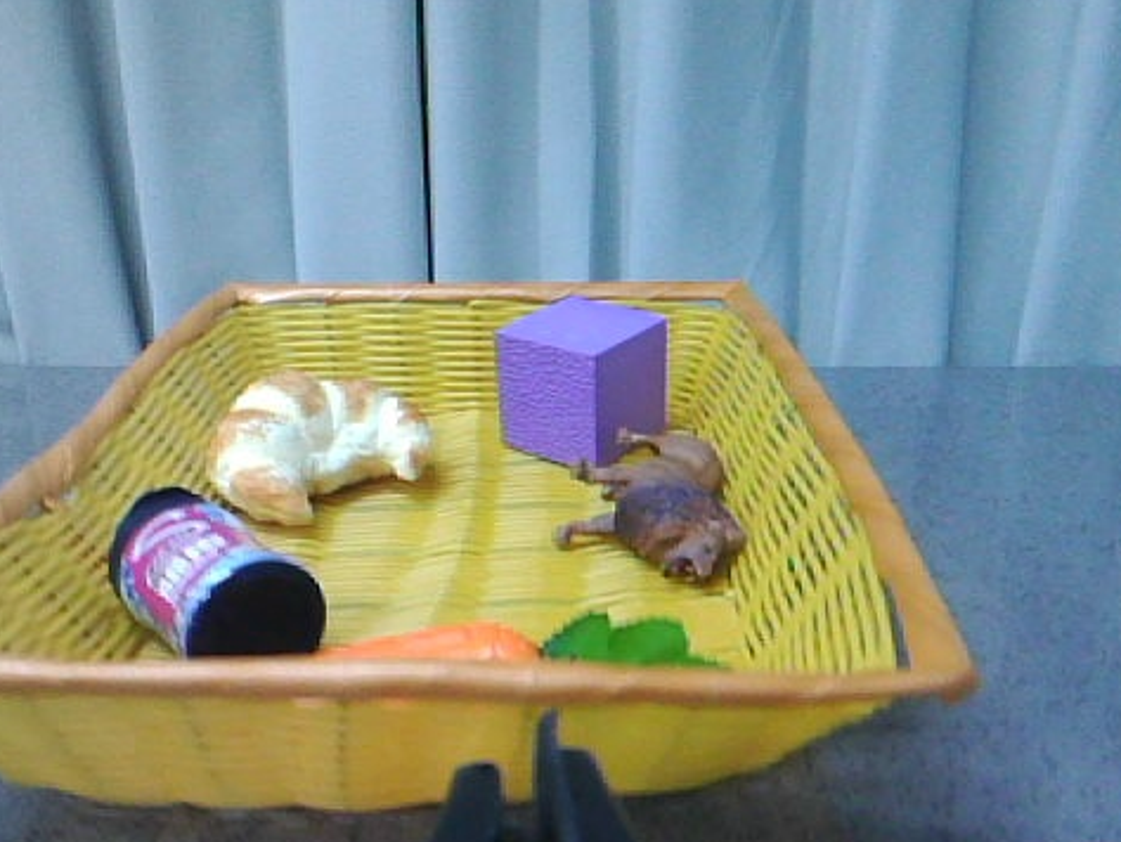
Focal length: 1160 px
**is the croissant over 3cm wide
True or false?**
True.

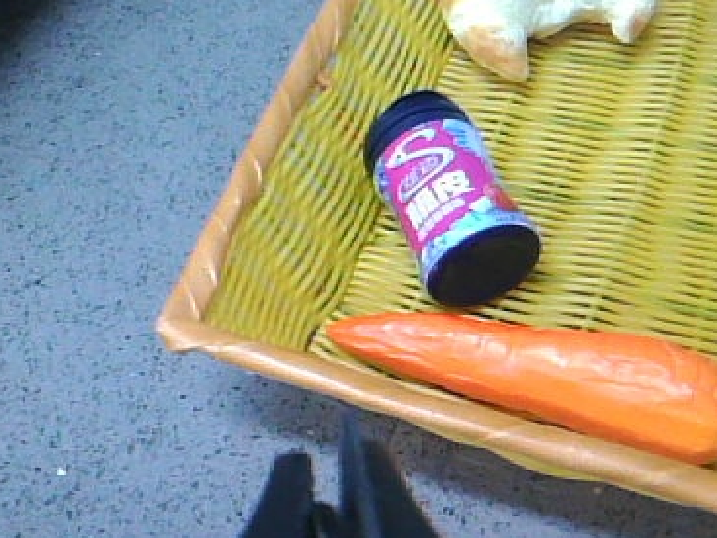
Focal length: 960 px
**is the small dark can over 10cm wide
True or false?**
False.

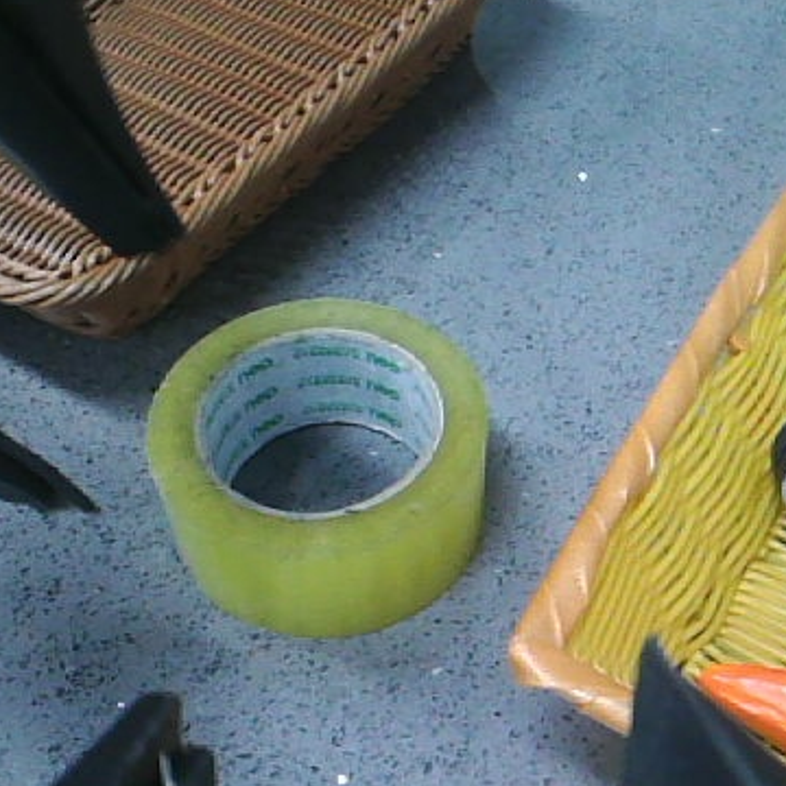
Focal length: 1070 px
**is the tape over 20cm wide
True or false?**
False.

